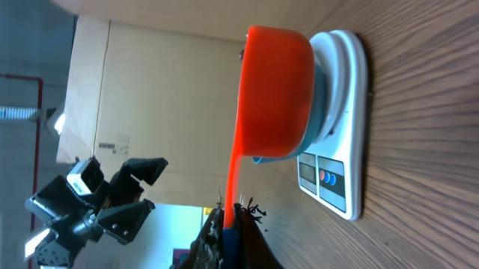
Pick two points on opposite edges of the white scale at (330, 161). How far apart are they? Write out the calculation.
True size ≈ 21.1 cm
Edge pixels: (328, 207), (337, 30)
Size in pixels = √((337 - 328)² + (207 - 30)²) = 177 px
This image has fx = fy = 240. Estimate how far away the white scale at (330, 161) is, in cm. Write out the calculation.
Depth = focal length × true size / size in pixels = 240 × 21.1 / 177 = 28.6 cm
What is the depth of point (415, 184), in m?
0.190
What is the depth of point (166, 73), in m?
1.043
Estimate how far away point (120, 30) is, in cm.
100.9
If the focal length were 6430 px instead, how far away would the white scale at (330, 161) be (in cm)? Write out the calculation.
Depth = focal length × true size / size in pixels = 6430 × 21.1 / 177 = 766.5 cm
